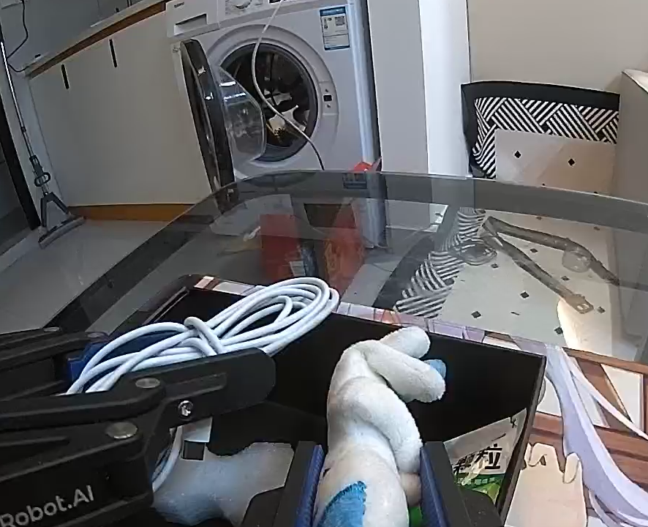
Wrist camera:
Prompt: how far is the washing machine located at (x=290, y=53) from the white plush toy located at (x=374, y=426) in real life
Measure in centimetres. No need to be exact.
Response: 114 cm

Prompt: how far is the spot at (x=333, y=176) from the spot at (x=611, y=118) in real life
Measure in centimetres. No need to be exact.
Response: 119 cm

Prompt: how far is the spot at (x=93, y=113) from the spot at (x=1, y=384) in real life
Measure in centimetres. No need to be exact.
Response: 195 cm

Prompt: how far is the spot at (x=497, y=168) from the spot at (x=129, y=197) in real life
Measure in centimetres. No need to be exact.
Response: 153 cm

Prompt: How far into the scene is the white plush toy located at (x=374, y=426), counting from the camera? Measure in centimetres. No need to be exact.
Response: 11 cm

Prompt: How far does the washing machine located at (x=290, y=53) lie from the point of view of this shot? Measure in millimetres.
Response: 1083 mm

